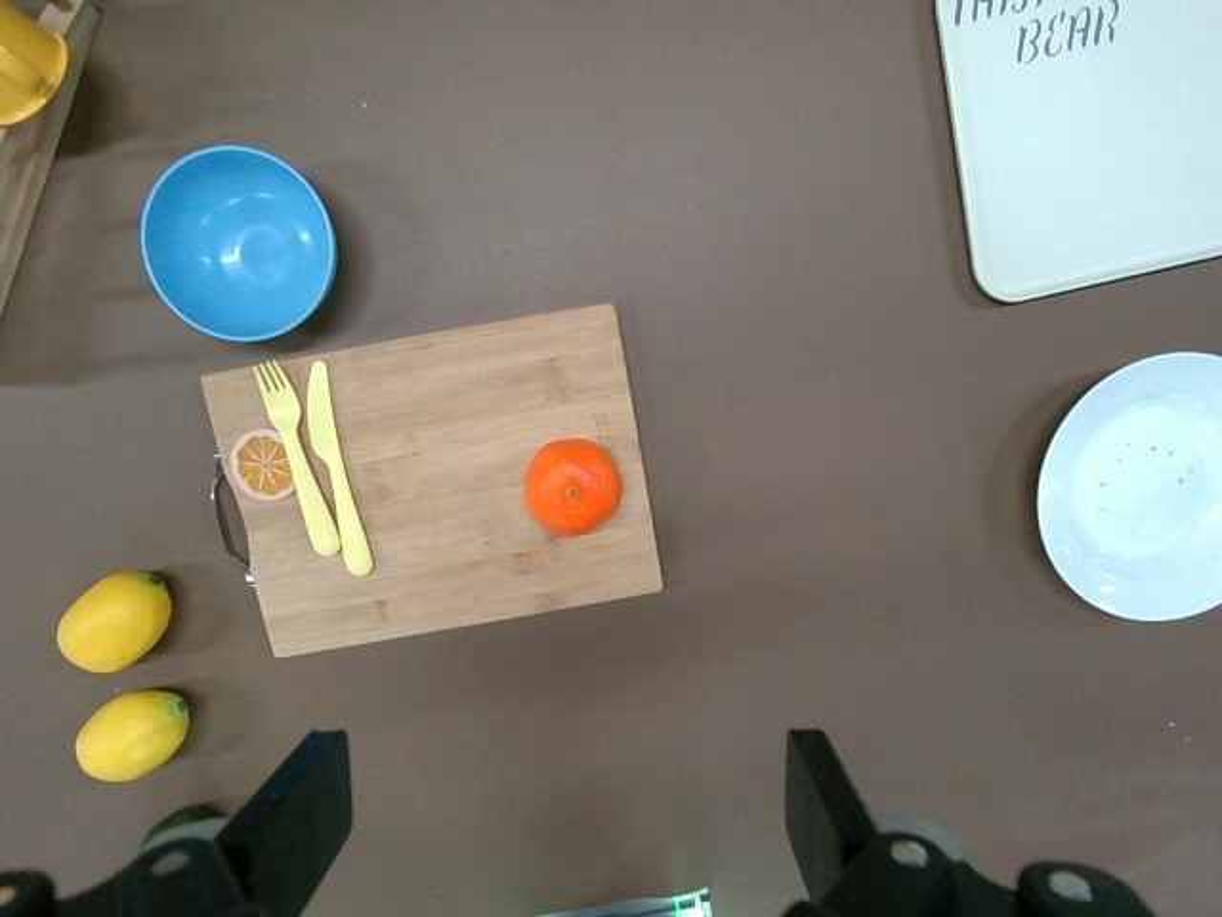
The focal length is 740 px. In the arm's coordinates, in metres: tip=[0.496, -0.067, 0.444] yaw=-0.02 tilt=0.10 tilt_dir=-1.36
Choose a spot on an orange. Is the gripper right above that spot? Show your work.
Orange: at (575, 486)
Where the gripper would land: (591, 451)
Gap right in the image ≈ -0.013 m
Gap up in the image ≈ -0.022 m
Image right, in the arm's axes = (cos(yaw), sin(yaw)) = (cos(-0.02), sin(-0.02)) = (1.000, -0.020)
Image up, in the arm's axes = (-sin(yaw), cos(yaw)) = (0.020, 1.000)
Move = gap right × image right + gap up × image up = -0.013 × (1.000, -0.020) + (-0.022) × (0.020, 1.000) = (-0.013, -0.022) m
Goal = tip + move = (0.496, -0.067) + (-0.013, -0.022) = (0.483, -0.089) m
Distance to move = √((-0.013)² + (-0.022)²) = 0.026 m
Lined up (within 0.02 m)? 0.026 ≥ 0.02, so no
